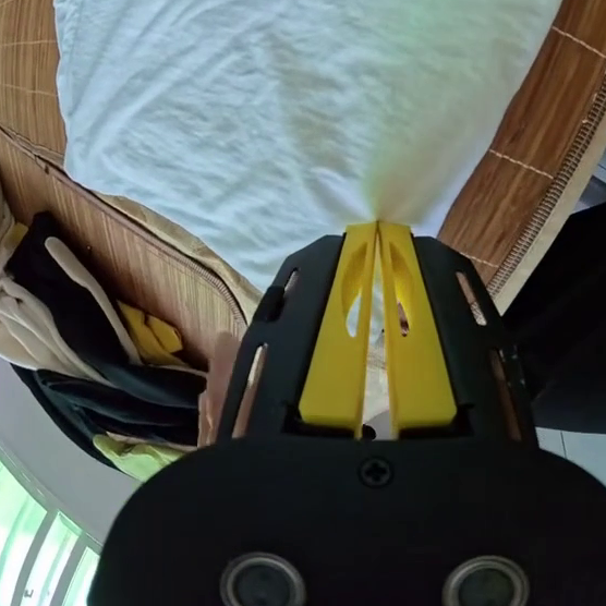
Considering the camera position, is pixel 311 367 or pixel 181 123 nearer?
pixel 311 367

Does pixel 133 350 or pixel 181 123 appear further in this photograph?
pixel 133 350

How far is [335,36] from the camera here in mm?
141

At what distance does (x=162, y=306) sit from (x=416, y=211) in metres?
0.438

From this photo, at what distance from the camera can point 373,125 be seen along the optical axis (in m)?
0.165

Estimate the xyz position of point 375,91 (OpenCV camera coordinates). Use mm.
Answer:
(39, -125, 150)

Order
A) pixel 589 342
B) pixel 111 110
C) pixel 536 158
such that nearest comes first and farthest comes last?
pixel 536 158, pixel 589 342, pixel 111 110

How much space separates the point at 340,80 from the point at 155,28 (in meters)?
0.192

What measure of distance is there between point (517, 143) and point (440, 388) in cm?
16.6

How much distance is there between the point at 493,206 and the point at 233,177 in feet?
0.669

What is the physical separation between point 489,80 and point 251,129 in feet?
0.565

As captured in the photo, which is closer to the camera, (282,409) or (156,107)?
(282,409)

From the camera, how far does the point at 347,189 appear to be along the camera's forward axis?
0.199 metres

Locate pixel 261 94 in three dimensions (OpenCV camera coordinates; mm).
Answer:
(-38, -146, 190)

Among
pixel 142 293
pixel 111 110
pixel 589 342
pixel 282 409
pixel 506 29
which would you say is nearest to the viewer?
pixel 282 409

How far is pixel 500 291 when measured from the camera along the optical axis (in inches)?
8.47

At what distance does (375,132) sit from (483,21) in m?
0.094

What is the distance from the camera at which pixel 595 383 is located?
199mm

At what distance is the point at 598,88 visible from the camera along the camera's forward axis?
0.300 feet

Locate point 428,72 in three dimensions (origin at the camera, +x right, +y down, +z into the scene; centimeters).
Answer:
(6.6, -12.8, 12.9)

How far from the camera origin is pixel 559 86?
10.3 cm

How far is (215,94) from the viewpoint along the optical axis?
0.207 meters

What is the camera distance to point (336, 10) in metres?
0.130
